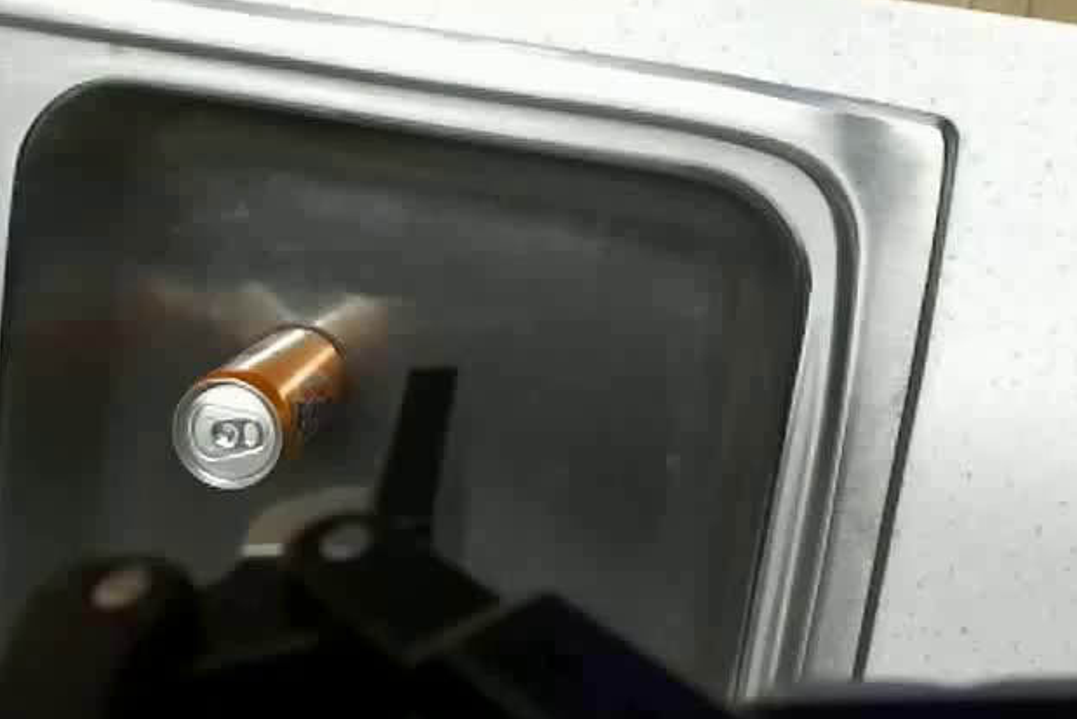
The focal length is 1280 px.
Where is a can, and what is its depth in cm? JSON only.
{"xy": [256, 403], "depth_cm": 61.6}
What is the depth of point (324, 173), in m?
0.683
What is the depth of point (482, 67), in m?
0.528
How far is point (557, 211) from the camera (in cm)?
67.0
